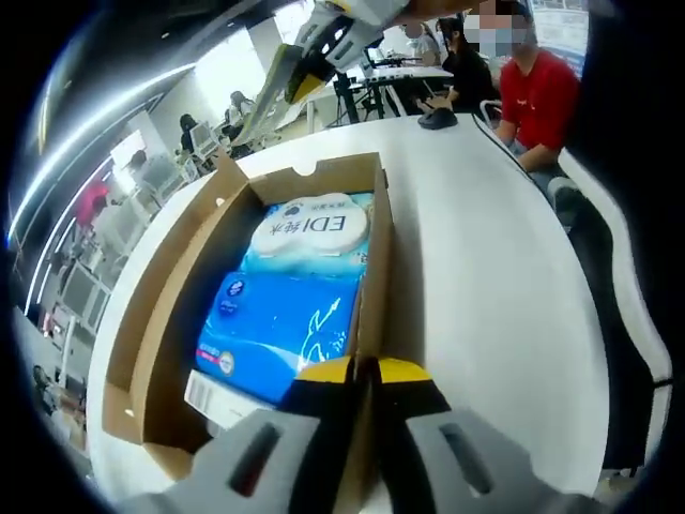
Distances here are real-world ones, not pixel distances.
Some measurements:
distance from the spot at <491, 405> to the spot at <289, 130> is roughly 379.8 centimeters
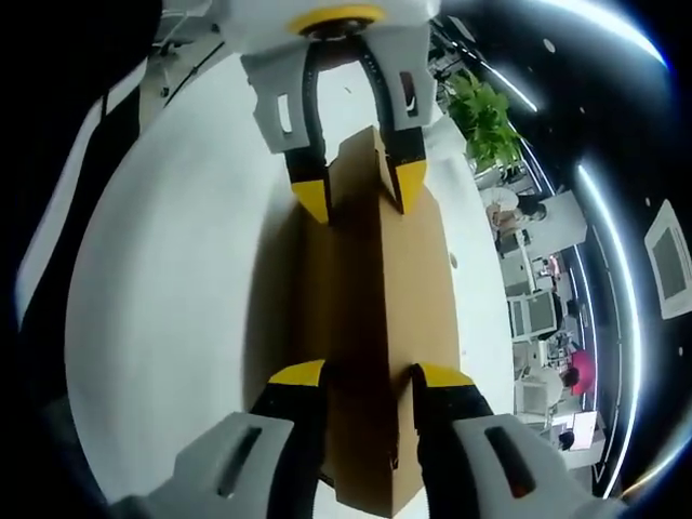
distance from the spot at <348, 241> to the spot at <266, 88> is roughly 11.4 centimeters
